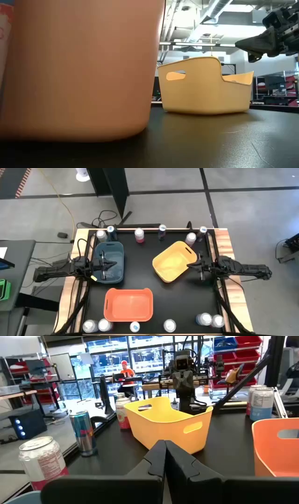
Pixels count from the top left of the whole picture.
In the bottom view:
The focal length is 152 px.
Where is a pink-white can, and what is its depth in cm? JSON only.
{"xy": [43, 459], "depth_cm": 27.5}
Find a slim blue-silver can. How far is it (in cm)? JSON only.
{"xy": [83, 431], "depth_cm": 44.5}
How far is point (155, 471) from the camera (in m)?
0.062
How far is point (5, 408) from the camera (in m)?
3.325
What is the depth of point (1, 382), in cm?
316.5
